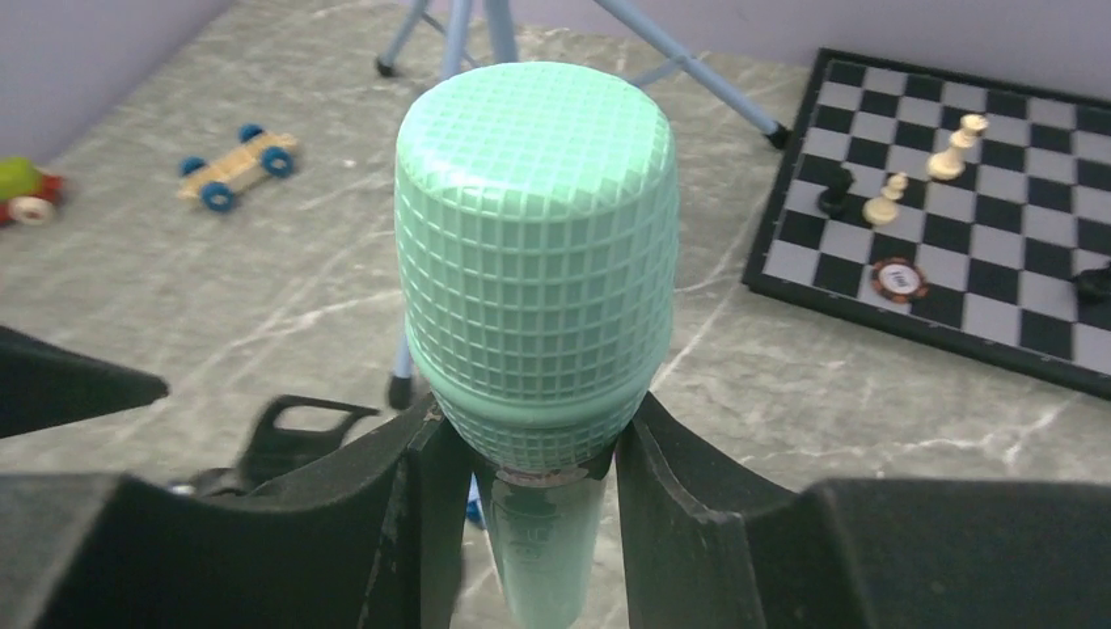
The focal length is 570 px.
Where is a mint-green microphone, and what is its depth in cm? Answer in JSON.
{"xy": [535, 264], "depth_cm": 7.0}
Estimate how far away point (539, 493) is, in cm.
11.3
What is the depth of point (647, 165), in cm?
7.1
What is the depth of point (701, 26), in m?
0.615
